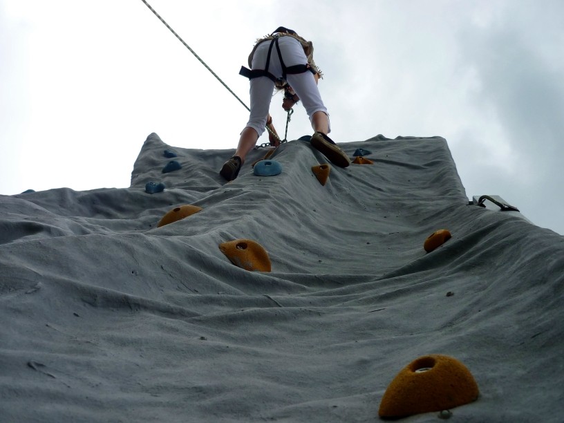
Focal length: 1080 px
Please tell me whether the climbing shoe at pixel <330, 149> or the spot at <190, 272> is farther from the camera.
My answer is the climbing shoe at pixel <330, 149>.

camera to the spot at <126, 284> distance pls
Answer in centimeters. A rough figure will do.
Roughly 308 centimeters from the viewpoint.

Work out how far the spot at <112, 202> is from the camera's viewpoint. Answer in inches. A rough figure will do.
Depth: 183 inches.

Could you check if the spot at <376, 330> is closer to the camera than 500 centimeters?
Yep

